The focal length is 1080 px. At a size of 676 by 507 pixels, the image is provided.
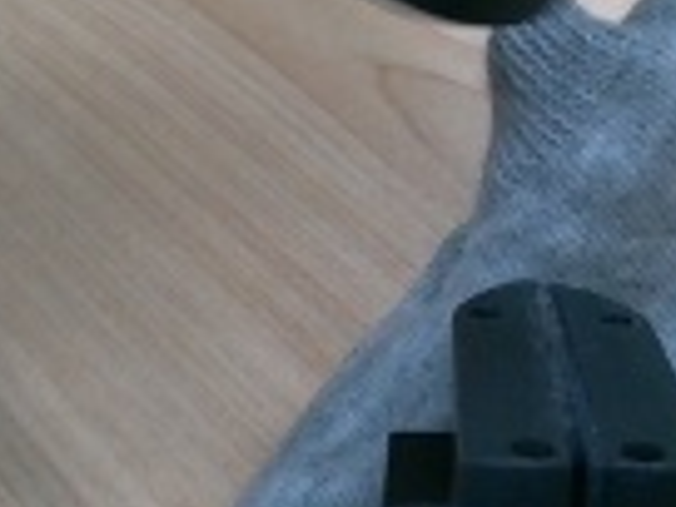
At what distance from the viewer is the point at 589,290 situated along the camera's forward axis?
0.305 feet

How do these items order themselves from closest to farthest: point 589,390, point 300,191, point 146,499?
point 589,390 → point 146,499 → point 300,191

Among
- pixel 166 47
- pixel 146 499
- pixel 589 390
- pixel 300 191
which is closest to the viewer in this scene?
pixel 589 390

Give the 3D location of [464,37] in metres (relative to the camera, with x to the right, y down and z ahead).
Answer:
(0.022, -0.036, 0.182)

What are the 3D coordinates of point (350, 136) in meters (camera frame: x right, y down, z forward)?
(0.002, -0.018, 0.173)

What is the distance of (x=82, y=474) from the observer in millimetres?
142

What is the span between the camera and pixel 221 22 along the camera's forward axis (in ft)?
0.66

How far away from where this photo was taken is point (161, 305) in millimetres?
158

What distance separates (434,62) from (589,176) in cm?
9.1

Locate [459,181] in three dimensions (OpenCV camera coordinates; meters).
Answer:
(0.018, -0.011, 0.161)

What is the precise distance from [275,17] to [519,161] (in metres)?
0.11

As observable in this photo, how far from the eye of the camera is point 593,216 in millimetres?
92

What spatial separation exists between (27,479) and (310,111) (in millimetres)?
73

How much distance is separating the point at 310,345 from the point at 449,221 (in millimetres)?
28

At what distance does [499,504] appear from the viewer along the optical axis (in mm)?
72

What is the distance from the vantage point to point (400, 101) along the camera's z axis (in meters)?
0.18

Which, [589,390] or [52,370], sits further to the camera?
[52,370]

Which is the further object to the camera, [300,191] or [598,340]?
[300,191]

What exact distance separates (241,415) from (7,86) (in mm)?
90

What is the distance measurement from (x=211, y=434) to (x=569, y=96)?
0.07m

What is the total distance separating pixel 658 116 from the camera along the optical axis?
91 millimetres

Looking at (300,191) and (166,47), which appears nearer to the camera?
(300,191)

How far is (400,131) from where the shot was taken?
17.1cm
